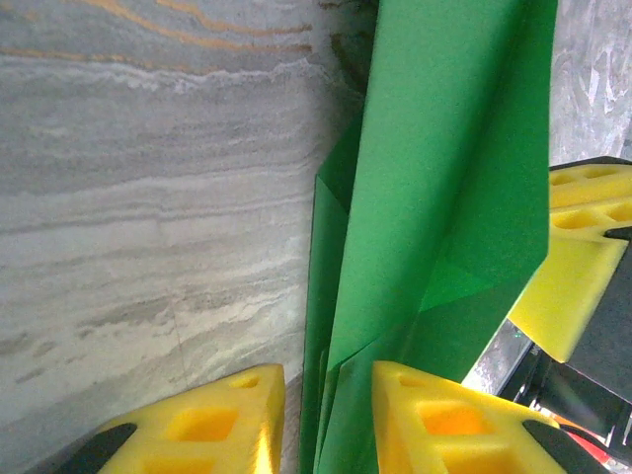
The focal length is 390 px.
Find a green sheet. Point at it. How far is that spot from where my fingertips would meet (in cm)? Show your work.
Where the fingertips would meet: at (326, 383), depth ~ 9.3 cm
Green sheet: at (431, 201), depth ~ 9.3 cm
Forward = object depth - fingertip depth = 9.3 - 9.3 = 0.0 cm
Right of the fingertips ~ 2.5 cm
Down from the fingertips ~ -4.4 cm
Total distance = sqrt(forward**2 + right**2 + down**2) = sqrt(0.0**2 + 2.5**2 + (-4.4)**2) = 5.1 cm
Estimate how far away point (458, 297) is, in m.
0.10
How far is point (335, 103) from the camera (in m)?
0.09
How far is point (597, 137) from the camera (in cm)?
32.1
